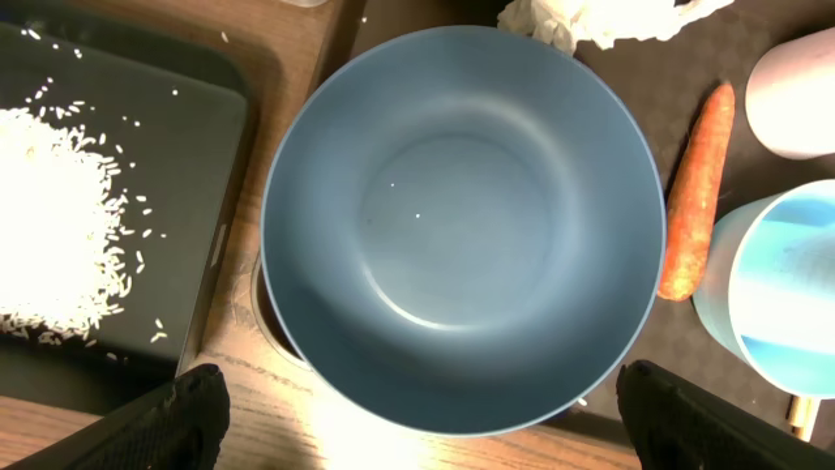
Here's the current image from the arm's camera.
For the small orange carrot to end up at the white tissue, does it shift right or left?
Answer: Left
Would the gripper fingertips overshoot the small orange carrot given a forward move of 11cm? (yes/no)
Answer: No
To reach the small orange carrot in this image, which way should the white tissue go vertically?
Answer: Down
